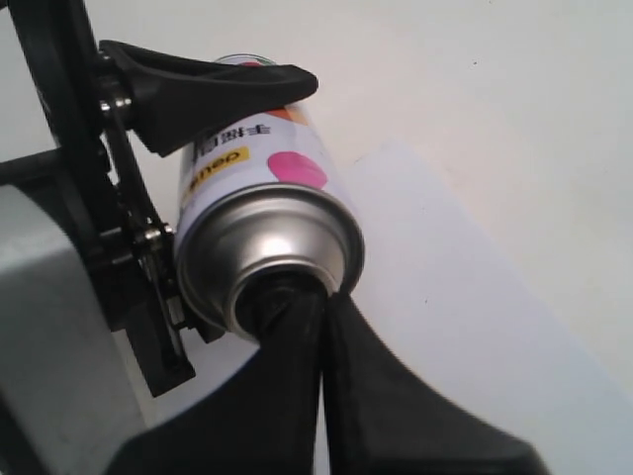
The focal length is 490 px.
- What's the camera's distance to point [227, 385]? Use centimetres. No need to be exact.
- I'd estimate 7 centimetres.
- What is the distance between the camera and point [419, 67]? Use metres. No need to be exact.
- Estimated at 0.40 metres.
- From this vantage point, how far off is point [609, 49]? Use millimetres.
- About 349 millimetres.
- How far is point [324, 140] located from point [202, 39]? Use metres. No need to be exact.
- Just about 0.22 metres.
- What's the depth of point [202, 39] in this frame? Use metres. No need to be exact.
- Roughly 0.51 metres from the viewpoint.
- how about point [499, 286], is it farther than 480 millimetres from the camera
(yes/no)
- No
